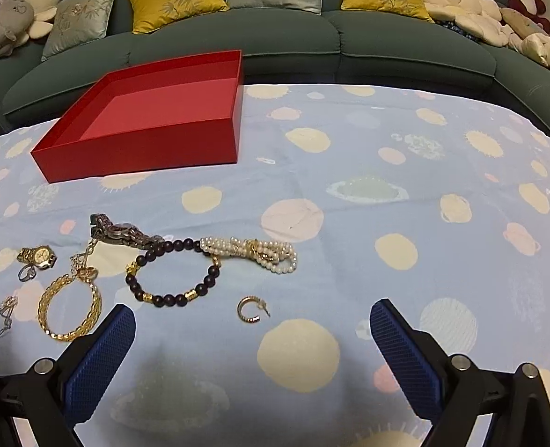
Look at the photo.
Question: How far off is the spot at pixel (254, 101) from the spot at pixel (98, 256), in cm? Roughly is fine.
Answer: 28 cm

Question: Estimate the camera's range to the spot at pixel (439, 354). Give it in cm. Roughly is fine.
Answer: 7 cm

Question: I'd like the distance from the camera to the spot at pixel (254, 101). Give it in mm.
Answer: 363 mm

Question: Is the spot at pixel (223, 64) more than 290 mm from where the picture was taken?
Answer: yep

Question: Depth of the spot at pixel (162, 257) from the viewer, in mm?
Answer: 202 mm

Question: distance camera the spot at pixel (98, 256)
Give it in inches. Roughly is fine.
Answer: 8 in

